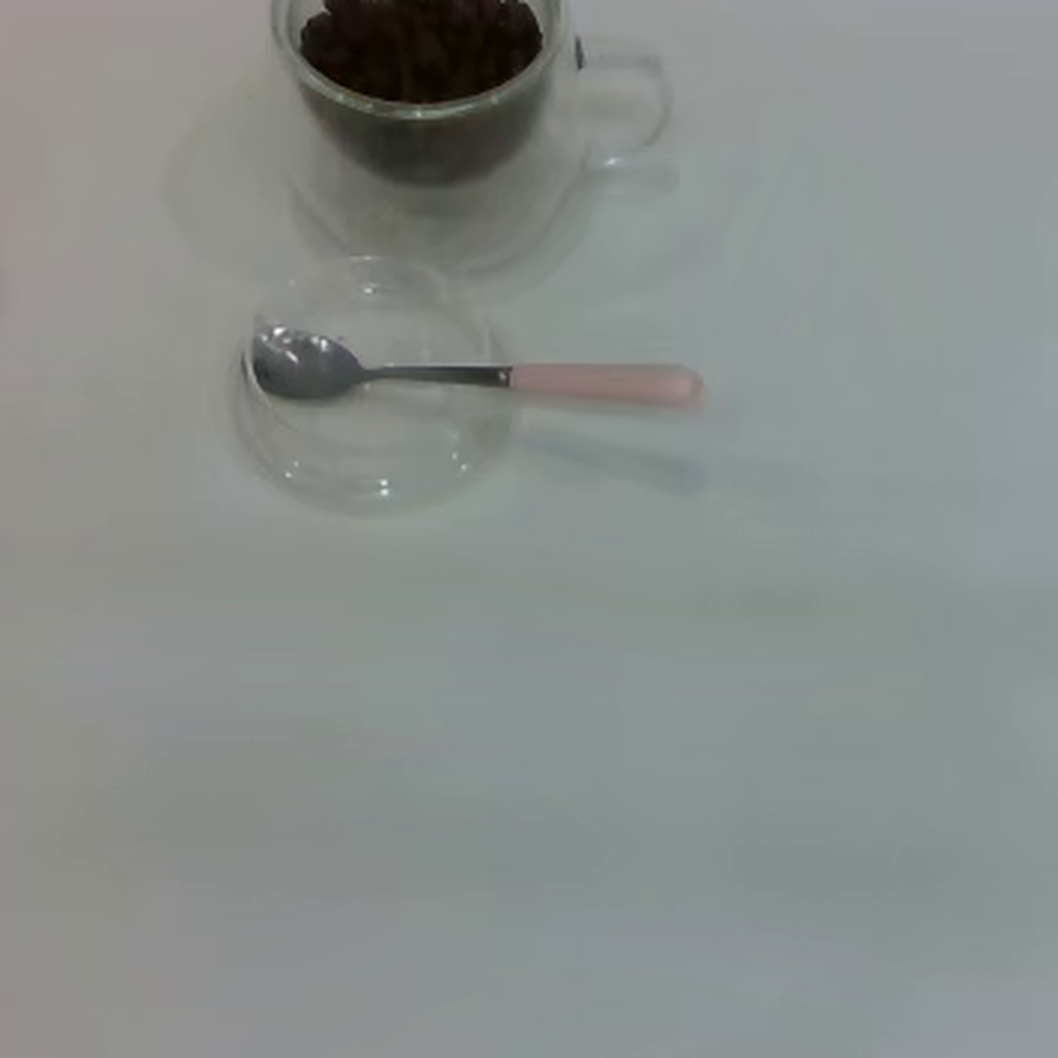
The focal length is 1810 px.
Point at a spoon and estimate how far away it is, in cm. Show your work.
Position in the image: (299, 365)
Endpoints: (250, 360), (695, 404)
Size in pixels = √((695 - 250)² + (404 - 360)²) = 447 px
Actual size ≈ 13.7 cm
Depth = focal length · actual size / size in pixels = 1810 · 13.7 / 447 = 55.5 cm
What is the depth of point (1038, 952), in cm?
48.3
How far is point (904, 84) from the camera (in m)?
0.63
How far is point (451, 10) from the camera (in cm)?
56.8
